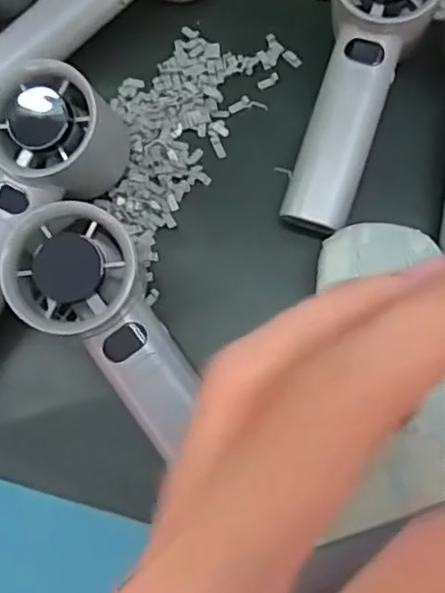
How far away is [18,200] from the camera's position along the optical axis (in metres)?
0.300

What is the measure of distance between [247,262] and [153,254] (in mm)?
50

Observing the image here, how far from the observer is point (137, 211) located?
330 mm

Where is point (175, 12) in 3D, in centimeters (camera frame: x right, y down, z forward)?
(-2.8, -17.1, 36.0)

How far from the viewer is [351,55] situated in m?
0.302

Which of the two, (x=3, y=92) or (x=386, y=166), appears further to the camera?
(x=386, y=166)

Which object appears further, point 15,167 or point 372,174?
point 372,174

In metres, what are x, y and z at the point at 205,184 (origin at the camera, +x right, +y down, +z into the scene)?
(-0.009, -0.062, 0.334)

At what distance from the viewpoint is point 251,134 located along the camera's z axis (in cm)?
33.7

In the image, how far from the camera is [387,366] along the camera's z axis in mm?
98

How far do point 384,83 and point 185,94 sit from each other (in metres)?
0.112

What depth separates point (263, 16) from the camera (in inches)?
14.01

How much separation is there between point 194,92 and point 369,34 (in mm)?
102

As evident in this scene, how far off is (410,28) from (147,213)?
0.168 m

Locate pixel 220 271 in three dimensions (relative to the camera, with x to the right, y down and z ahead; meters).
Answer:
(0.000, -0.014, 0.326)

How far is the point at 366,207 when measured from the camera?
0.340 metres

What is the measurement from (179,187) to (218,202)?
0.023 m

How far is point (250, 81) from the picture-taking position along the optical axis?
13.52 inches

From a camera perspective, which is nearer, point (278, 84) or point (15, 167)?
point (15, 167)

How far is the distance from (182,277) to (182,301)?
0.044ft

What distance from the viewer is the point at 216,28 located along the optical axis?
14.01 inches
